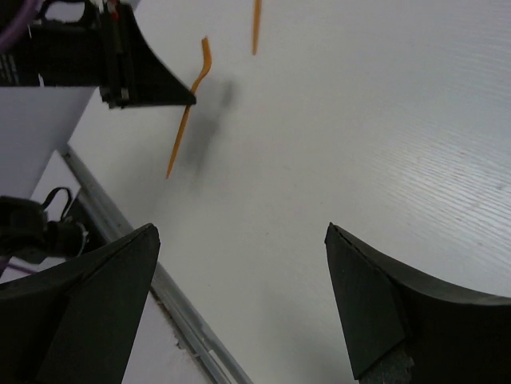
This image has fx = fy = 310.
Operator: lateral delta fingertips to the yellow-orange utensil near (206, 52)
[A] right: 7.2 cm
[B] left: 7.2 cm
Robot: B
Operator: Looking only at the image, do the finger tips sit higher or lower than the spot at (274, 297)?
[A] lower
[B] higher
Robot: B
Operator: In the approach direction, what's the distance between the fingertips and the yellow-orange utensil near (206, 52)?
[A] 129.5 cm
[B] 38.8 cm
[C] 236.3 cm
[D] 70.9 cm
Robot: B
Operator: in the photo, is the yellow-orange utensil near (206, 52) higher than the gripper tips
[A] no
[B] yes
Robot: B
